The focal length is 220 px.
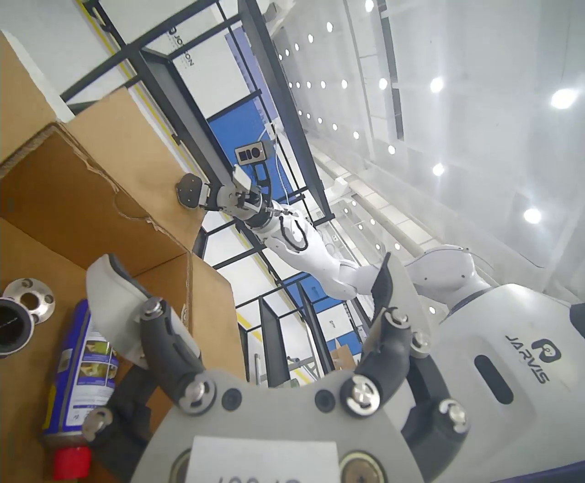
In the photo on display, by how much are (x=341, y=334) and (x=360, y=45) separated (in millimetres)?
5671

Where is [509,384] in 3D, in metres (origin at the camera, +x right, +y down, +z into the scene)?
(0.315, 0.190, 0.267)

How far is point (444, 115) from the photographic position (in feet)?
12.355

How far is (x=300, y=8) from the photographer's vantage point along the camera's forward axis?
461.1 cm

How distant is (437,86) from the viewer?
3601mm

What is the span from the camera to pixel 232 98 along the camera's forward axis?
2391 mm

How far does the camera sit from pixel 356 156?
595.0cm

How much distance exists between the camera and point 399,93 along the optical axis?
4.186 metres

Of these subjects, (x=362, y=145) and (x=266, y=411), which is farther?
(x=362, y=145)

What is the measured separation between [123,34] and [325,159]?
534.9 cm

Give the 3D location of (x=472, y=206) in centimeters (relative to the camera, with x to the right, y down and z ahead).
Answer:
(389.4, -78.6, 422.0)

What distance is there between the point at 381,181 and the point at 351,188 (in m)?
0.780

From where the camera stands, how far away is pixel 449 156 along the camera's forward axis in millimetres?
4071

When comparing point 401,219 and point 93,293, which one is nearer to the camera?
point 93,293

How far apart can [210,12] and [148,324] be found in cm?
301.1

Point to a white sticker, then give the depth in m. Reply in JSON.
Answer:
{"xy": [260, 458], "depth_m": 0.046}

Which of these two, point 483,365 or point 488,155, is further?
point 488,155

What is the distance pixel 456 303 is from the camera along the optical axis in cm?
43.8
